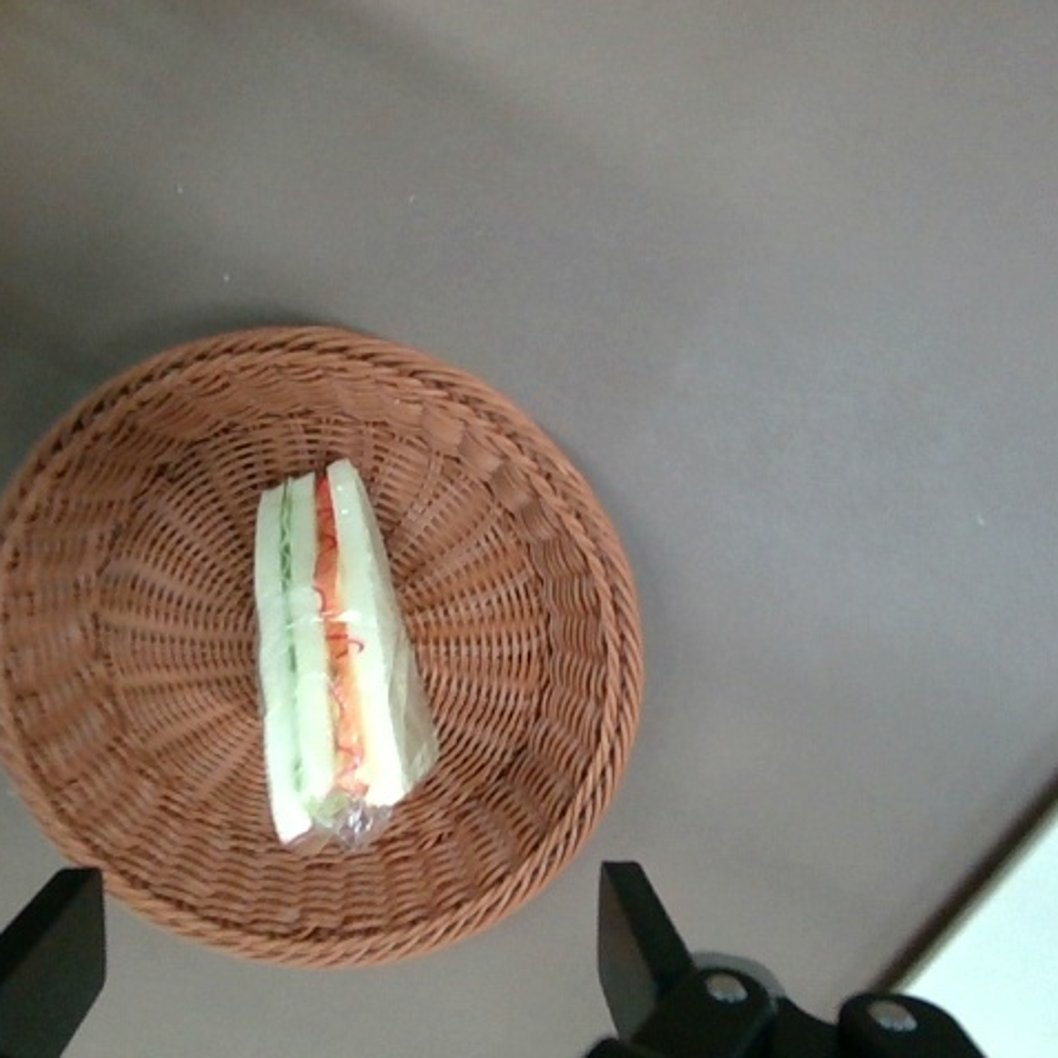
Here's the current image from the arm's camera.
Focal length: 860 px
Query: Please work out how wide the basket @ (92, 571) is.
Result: 288 mm
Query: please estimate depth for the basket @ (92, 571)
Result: 399 mm
